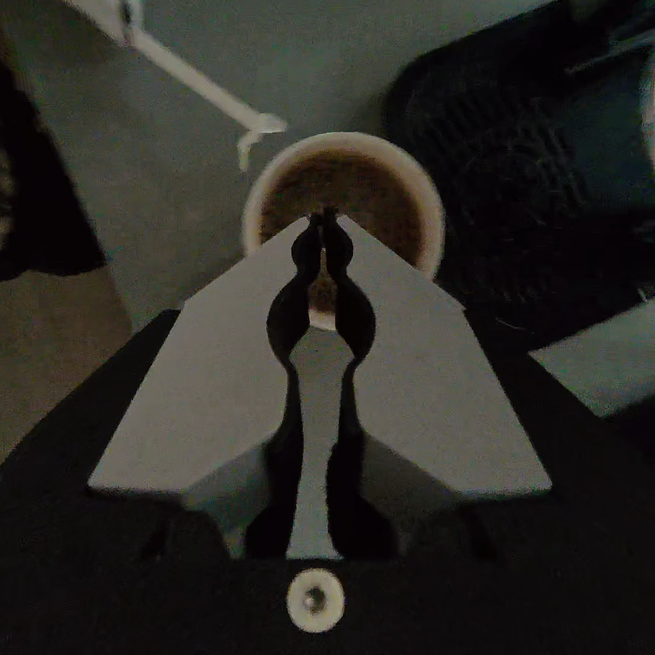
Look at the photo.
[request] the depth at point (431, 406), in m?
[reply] 0.08 m
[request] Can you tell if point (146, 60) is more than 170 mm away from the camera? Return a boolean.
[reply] true
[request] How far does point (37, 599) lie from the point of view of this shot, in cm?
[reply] 6 cm
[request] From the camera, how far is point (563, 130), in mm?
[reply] 301 mm
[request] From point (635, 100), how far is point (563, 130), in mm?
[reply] 52 mm
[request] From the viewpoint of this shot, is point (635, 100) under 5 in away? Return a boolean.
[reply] false
